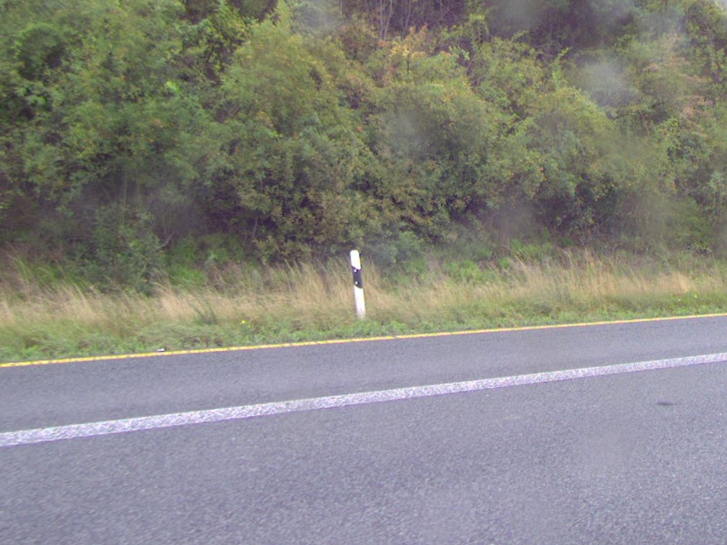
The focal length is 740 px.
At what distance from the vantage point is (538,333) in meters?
9.15

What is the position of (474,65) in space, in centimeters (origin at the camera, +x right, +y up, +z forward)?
(267, 476, 1729)

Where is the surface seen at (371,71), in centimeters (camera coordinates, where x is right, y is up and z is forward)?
(18, 427, 1619)

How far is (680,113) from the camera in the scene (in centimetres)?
1867

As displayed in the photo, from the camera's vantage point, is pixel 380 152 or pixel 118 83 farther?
pixel 380 152

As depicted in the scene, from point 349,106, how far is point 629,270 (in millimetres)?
6452

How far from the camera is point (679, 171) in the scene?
17.9 m

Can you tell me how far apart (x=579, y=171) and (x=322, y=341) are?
955 cm

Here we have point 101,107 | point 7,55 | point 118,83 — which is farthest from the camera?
point 7,55

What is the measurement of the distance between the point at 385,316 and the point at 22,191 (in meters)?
6.01

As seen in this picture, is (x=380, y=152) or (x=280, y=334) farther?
(x=380, y=152)

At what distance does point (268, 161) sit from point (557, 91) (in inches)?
292

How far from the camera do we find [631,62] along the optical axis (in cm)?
1821

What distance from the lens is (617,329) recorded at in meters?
9.54

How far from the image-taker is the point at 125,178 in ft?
42.0

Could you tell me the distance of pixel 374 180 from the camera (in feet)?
45.7

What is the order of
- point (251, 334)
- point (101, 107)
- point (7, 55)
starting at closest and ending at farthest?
1. point (251, 334)
2. point (101, 107)
3. point (7, 55)

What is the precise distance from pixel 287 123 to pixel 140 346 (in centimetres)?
605

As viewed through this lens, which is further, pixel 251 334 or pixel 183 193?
pixel 183 193

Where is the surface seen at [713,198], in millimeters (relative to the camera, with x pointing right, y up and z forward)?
(9313, 1880, 18852)

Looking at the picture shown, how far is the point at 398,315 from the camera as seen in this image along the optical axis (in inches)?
398

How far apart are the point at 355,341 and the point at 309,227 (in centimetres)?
481

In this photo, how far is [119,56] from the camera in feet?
39.7
